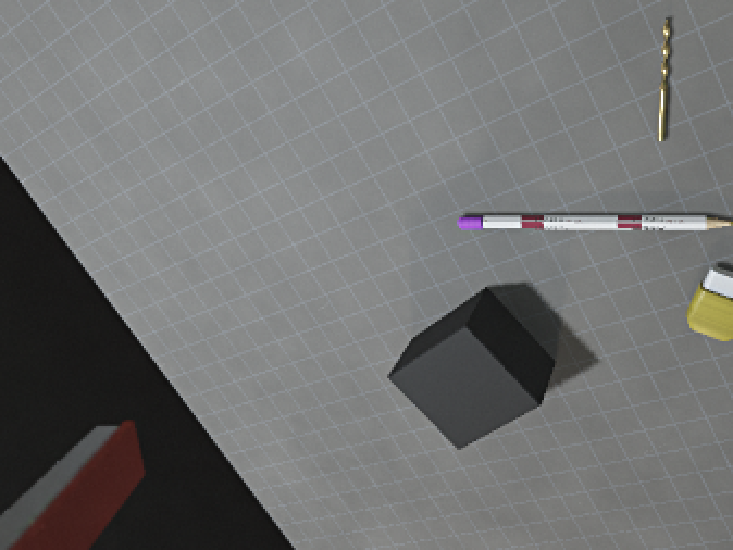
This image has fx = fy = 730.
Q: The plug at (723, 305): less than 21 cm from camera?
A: No
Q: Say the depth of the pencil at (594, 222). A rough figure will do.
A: 36 cm
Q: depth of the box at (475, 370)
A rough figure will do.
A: 39 cm
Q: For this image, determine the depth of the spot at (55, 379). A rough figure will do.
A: 68 cm
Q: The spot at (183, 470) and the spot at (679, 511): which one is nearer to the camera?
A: The spot at (679, 511)
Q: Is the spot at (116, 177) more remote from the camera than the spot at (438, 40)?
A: Yes
